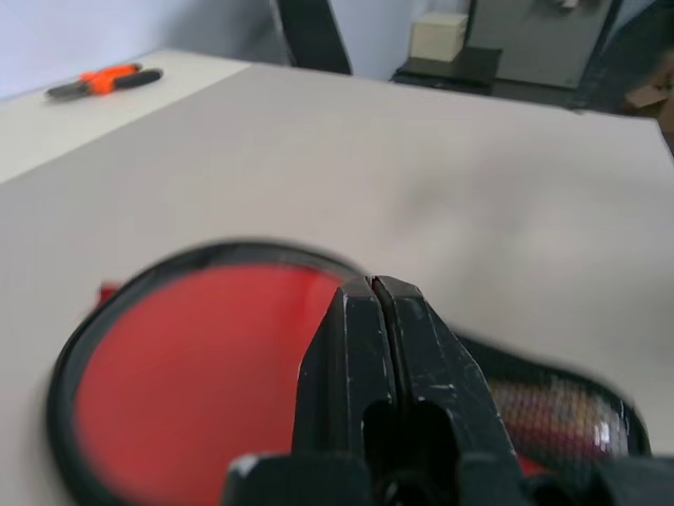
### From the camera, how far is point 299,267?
279 mm

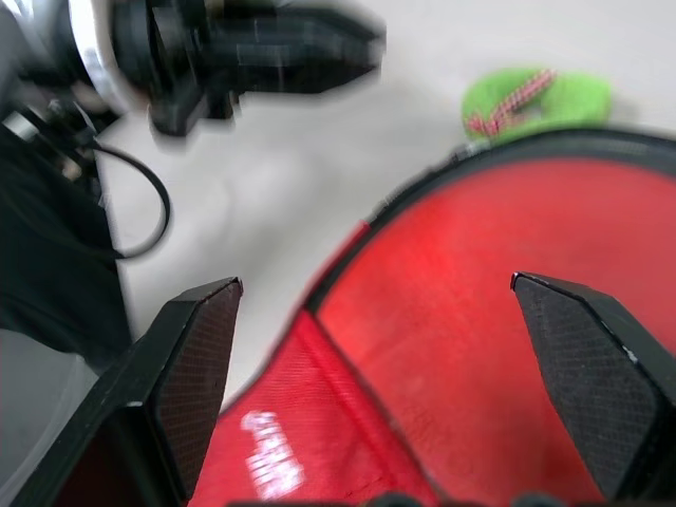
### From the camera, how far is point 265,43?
169 mm

